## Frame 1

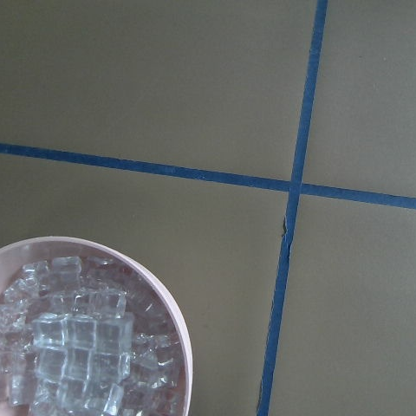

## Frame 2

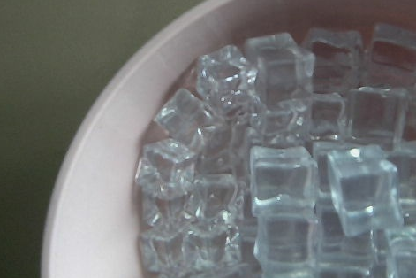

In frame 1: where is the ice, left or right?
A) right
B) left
B
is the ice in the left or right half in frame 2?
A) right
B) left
A
